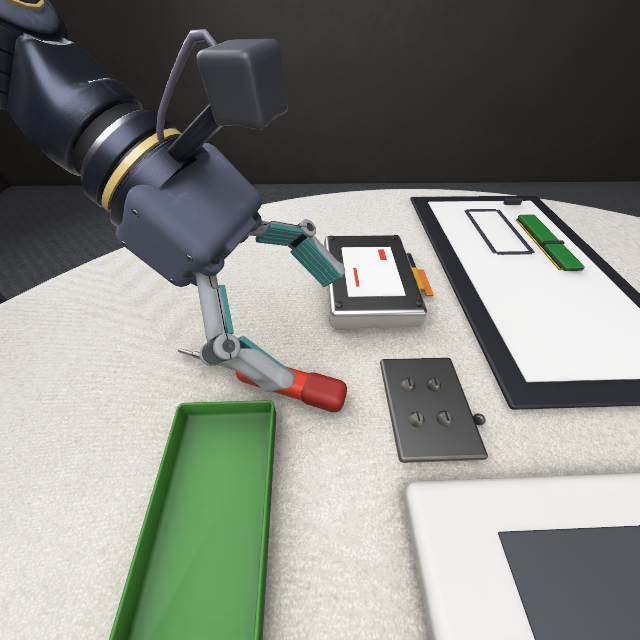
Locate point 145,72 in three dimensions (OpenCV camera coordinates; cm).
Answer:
(-102.8, -145.8, 173.2)

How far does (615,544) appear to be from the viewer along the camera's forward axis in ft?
0.750

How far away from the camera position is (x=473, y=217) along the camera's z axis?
57.5 cm

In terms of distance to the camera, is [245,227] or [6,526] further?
[6,526]

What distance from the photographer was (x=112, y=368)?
36.1 centimetres

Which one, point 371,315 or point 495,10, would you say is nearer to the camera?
point 371,315

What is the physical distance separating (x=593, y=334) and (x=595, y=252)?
0.217m

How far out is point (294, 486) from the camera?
27.9cm

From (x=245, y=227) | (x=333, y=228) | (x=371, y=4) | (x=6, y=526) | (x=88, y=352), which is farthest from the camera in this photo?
(x=371, y=4)

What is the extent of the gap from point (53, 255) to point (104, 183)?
2079mm

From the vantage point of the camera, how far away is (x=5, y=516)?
262 millimetres

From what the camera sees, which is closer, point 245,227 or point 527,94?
point 245,227

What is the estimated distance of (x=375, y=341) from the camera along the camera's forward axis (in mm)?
391

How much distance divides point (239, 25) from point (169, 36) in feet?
1.294

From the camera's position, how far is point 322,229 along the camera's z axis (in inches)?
22.15

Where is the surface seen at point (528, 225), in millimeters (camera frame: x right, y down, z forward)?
(384, -174, 542)

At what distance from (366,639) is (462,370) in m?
0.267

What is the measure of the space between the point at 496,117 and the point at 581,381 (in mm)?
2335

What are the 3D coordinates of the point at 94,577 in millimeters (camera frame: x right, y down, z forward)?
(-181, 206, 236)

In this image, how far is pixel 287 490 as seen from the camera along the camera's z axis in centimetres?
27.7

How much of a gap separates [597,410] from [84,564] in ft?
1.714

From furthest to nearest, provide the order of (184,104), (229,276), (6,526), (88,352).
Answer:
(184,104)
(229,276)
(88,352)
(6,526)

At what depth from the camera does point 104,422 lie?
0.317m
